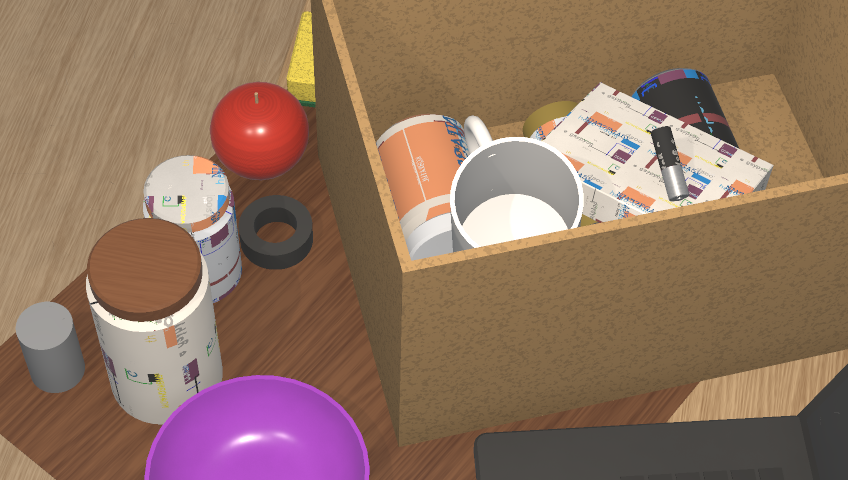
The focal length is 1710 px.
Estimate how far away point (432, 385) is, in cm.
112.0
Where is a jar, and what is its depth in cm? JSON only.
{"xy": [199, 212], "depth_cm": 115.6}
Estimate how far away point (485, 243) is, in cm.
119.1
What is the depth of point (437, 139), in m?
1.240
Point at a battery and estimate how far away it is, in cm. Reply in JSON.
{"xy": [669, 163], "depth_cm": 116.0}
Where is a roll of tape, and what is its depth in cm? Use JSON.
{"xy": [270, 214], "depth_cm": 127.6}
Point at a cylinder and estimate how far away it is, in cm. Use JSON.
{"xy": [50, 347], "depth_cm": 115.1}
